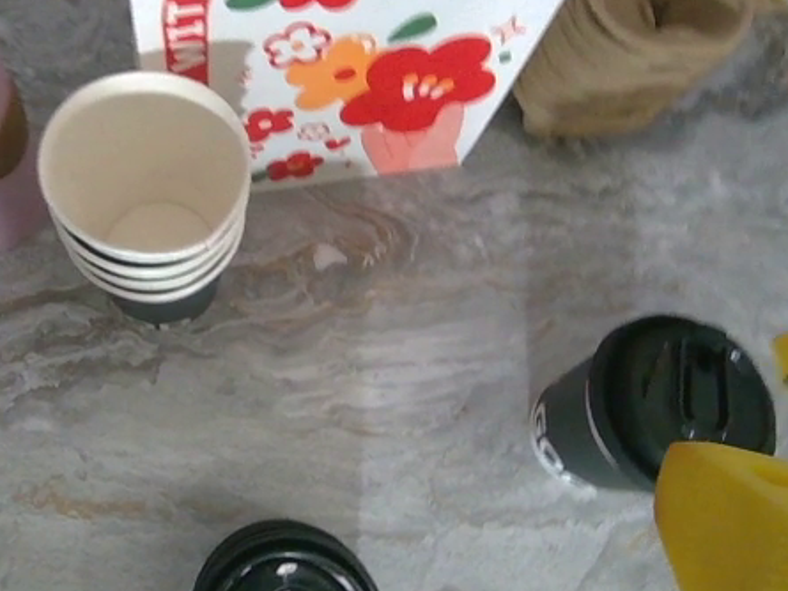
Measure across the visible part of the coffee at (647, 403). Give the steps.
Actual size ≈ 13.1 cm
Endpoints: (532, 441), (756, 369)
Size in pixels = √((756 - 532)² + (441 - 369)²) = 235 px
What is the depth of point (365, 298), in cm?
44.6
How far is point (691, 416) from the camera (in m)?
0.310
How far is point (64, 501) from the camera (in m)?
0.380
